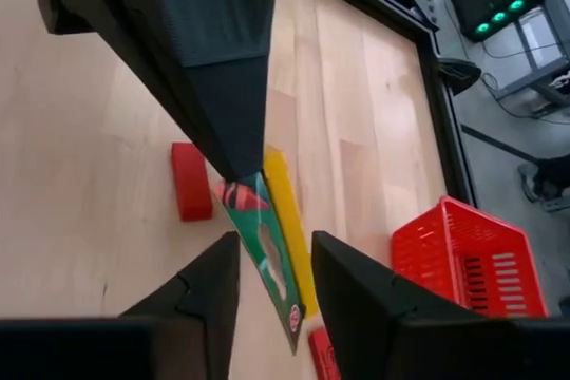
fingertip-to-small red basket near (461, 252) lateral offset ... right by 0.188 m
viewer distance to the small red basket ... 0.318 m
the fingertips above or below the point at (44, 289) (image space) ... above
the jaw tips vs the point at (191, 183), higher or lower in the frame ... lower
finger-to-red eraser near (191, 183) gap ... 0.116 m
